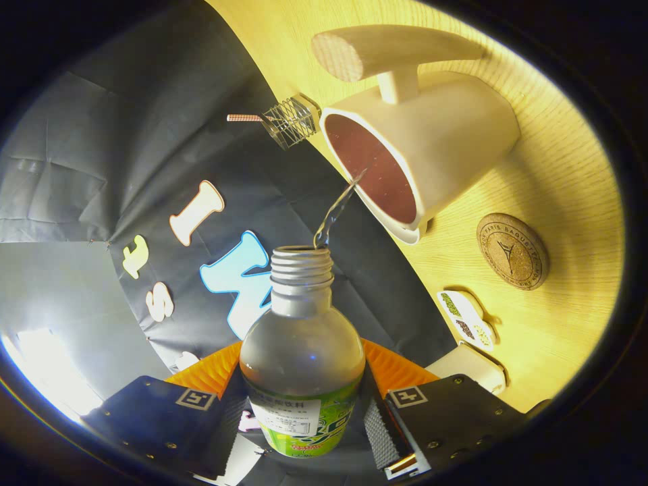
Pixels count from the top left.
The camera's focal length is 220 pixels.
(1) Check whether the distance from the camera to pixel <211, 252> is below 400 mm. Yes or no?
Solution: no
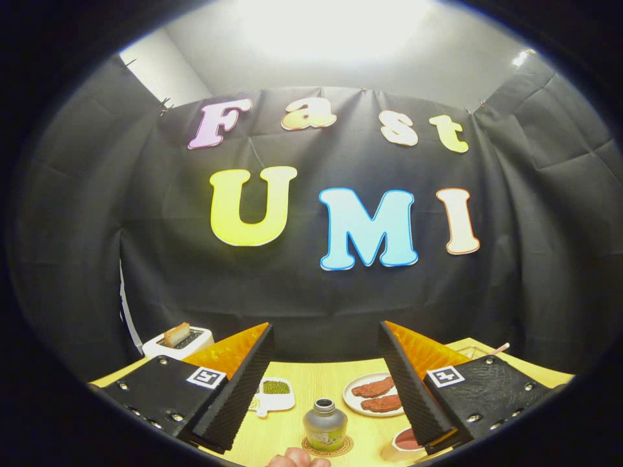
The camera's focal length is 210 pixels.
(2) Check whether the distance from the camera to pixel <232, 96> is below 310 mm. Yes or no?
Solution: no
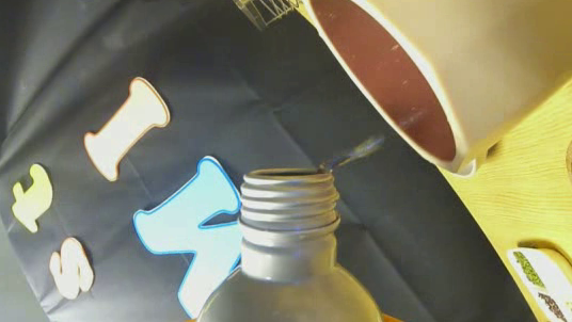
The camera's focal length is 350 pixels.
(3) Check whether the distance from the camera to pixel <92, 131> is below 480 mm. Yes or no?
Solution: no
